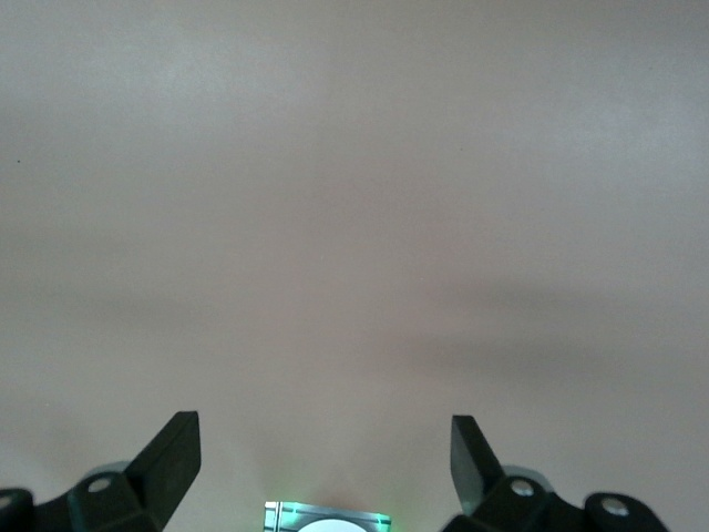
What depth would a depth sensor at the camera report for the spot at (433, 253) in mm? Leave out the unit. 561
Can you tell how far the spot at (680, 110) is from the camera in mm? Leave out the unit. 514
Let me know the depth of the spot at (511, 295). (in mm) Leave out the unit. 571
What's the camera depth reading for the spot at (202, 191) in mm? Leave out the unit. 550
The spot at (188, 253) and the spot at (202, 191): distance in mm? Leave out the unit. 85
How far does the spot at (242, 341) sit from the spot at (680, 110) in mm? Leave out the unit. 631
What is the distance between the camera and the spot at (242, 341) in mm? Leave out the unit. 596
